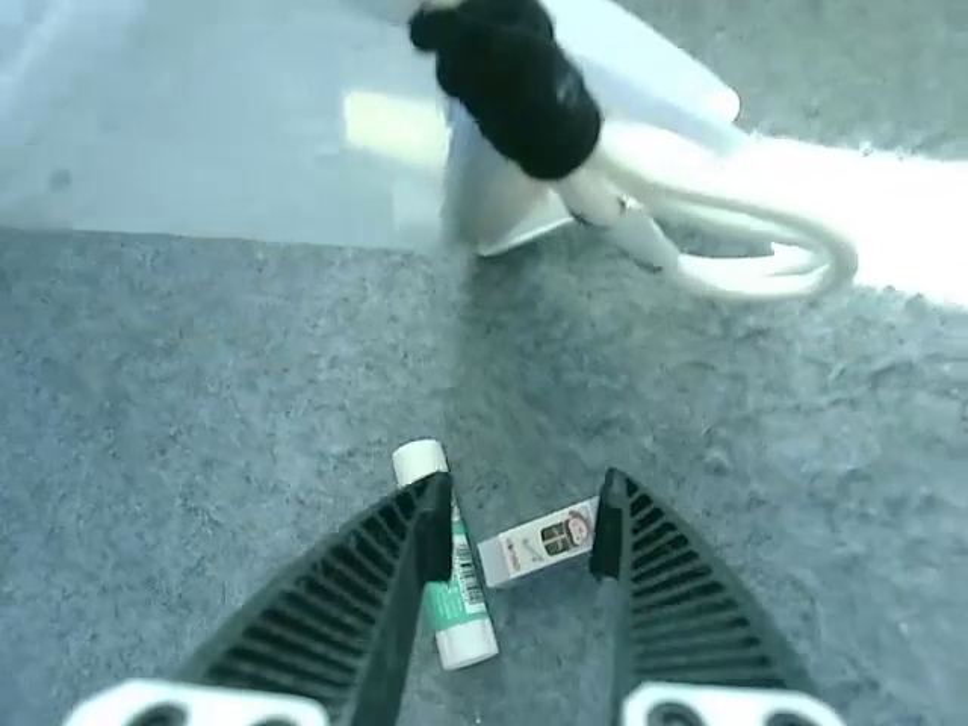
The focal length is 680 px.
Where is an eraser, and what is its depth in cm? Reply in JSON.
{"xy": [542, 542], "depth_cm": 22.8}
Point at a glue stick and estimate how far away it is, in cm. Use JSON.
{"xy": [460, 608], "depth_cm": 23.2}
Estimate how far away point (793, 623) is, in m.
0.205
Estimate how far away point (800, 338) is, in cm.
23.3
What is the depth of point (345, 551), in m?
0.103
